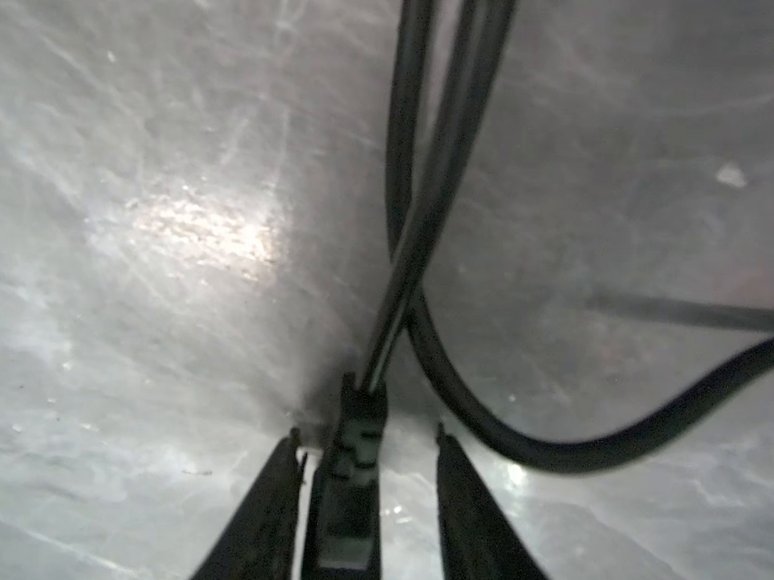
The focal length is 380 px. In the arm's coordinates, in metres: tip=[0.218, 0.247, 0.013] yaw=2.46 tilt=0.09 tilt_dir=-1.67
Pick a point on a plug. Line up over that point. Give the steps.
Plug: at (343, 498)
Going straight down, the gripper lands at: (359, 439)
Gap right in the image ≈ -0.002 m
Gap up in the image ≈ 0.010 m, after correcting for the viewing angle (in raw pixels, the point is below the landing spot)
Image right, in the arm's axes = (cos(yaw), sin(yaw)) = (cos(2.46), sin(2.46)) = (-0.777, 0.630)
Image up, in the arm's axes = (-sin(yaw), cos(yaw)) = (-0.630, -0.777)
Move = gap right * image right + gap up * image up = -0.002 * (-0.777, 0.630) + 0.010 * (-0.630, -0.777) = (-0.005, -0.009) m
New position = tip + move = (0.218, 0.247) + (-0.005, -0.009) = (0.213, 0.238) m
Length of the move = sqrt((-0.005)^2 + (-0.009)^2) = 0.010 m
Lined up before the move (within 0.02 m)? 0.010 < 0.02, so yes
